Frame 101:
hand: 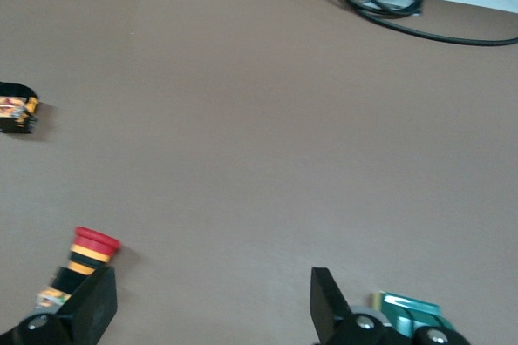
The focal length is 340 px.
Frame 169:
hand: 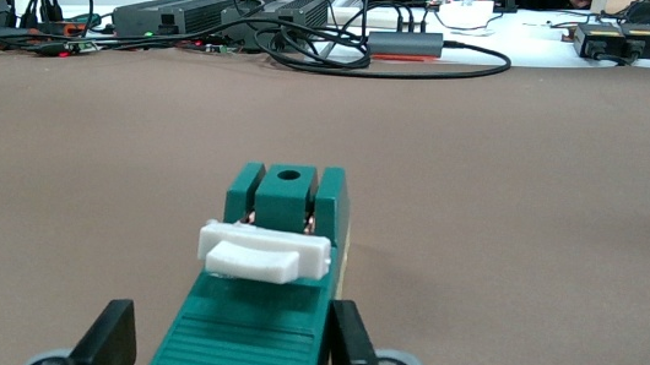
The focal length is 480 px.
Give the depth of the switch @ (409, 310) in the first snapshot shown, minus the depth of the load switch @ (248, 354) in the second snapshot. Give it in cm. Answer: 12.2 centimeters
